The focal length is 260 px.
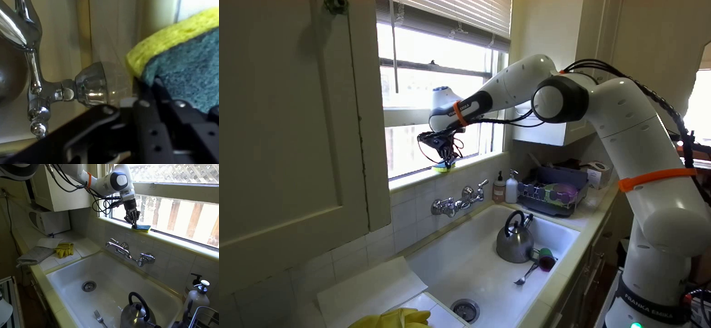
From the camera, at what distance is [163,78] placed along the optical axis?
0.16 m

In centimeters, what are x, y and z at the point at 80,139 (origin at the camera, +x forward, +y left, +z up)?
(10.1, 1.1, -2.2)

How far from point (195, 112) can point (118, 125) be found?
0.04m

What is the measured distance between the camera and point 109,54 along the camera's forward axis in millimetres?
299

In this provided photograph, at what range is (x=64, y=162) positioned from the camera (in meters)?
0.09

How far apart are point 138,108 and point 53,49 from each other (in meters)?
0.45

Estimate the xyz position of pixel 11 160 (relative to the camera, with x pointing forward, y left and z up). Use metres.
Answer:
(0.089, 0.033, -0.027)

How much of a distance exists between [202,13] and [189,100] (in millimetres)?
57

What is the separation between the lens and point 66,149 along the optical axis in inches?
3.75

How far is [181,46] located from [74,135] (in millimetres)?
84

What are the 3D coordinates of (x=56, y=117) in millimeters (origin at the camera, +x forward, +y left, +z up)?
(648, 133, -87)

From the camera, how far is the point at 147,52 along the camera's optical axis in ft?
0.50

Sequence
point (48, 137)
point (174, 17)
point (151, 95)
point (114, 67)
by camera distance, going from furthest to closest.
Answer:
point (114, 67), point (174, 17), point (151, 95), point (48, 137)

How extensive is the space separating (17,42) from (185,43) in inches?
7.22

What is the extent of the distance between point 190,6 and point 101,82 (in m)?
0.20

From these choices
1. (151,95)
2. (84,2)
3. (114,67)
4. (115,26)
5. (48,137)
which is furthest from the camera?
(84,2)

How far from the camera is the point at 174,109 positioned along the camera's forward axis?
125 millimetres

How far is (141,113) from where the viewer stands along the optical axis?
0.391ft

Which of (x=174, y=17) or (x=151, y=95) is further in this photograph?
(x=174, y=17)

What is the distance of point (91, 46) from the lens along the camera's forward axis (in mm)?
474

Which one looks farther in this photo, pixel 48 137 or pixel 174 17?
pixel 174 17

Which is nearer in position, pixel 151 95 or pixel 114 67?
pixel 151 95

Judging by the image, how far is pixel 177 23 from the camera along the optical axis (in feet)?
0.52
